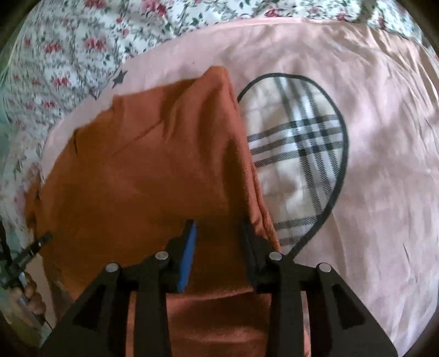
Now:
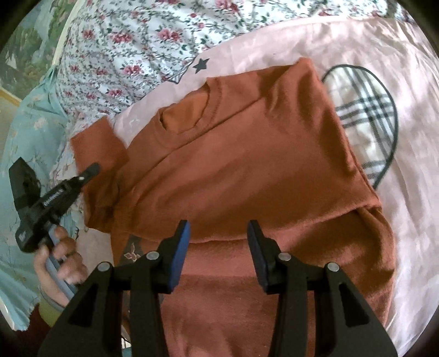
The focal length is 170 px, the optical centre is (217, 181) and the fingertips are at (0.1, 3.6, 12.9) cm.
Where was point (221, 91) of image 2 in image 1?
[123, 113]
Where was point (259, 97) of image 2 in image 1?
[158, 121]
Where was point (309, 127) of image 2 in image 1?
[205, 166]
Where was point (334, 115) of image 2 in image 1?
[243, 148]
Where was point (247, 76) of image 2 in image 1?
[152, 93]
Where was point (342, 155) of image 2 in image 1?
[245, 209]
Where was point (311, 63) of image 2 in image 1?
[225, 74]
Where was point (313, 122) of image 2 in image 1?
[211, 158]
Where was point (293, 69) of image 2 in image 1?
[199, 82]
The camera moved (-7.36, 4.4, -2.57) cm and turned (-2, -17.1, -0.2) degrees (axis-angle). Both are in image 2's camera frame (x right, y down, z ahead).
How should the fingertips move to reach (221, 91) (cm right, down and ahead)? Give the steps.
Match in image 1: (123, 113)
Lens distortion: too large to triangulate
Depth ≈ 24.8 cm
Right of the camera ≈ 0.6 cm
Down from the camera ≈ -14.7 cm
From the fingertips = (right, down, depth) - fingertips = (0.6, -14.7, 24.8) - (0.1, 3.6, 12.9) = (0.5, -18.3, 11.9) cm
Between the fingers? no
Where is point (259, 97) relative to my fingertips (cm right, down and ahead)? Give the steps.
Match in image 1: (158, 121)
Lens distortion: too large to triangulate
Depth ≈ 21.8 cm
Right of the camera ≈ 6.0 cm
Down from the camera ≈ -12.1 cm
From the fingertips = (right, down, depth) - fingertips = (6.0, -12.1, 21.8) - (0.1, 3.6, 12.9) = (5.9, -15.7, 8.9) cm
Between the fingers? no
